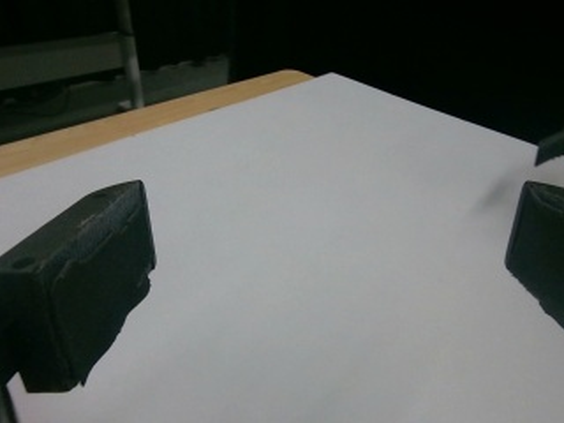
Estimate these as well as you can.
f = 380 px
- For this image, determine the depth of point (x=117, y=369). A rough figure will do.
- The distance between the lens and point (x=117, y=369) is 232 mm.
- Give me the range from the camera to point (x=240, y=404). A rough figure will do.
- In this image, the depth of point (x=240, y=404) is roughly 221 mm.
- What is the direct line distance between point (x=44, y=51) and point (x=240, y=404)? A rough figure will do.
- distance from point (x=44, y=51) to point (x=240, y=404) is roughly 1750 mm
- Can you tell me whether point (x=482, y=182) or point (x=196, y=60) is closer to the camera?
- For point (x=482, y=182) versus point (x=196, y=60), closer to the camera is point (x=482, y=182).
